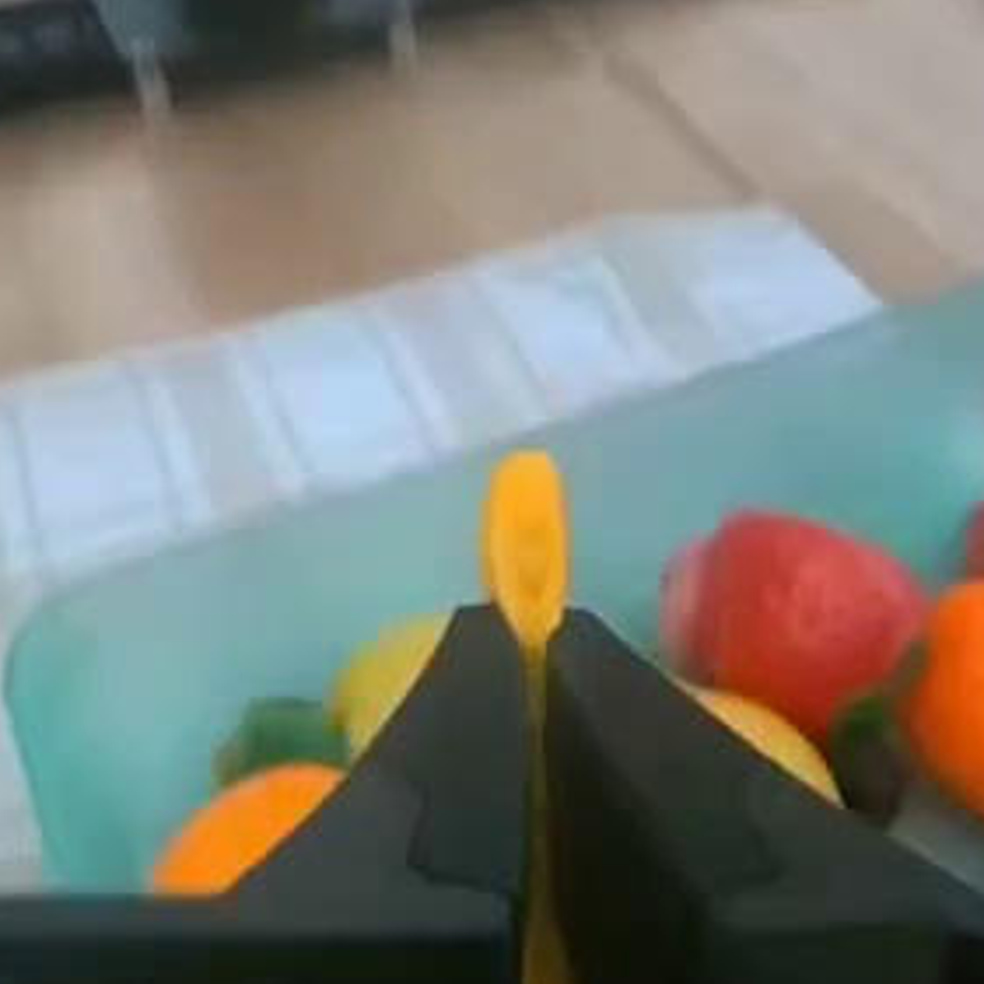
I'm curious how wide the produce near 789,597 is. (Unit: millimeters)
51 millimetres
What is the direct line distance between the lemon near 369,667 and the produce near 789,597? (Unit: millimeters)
84 millimetres
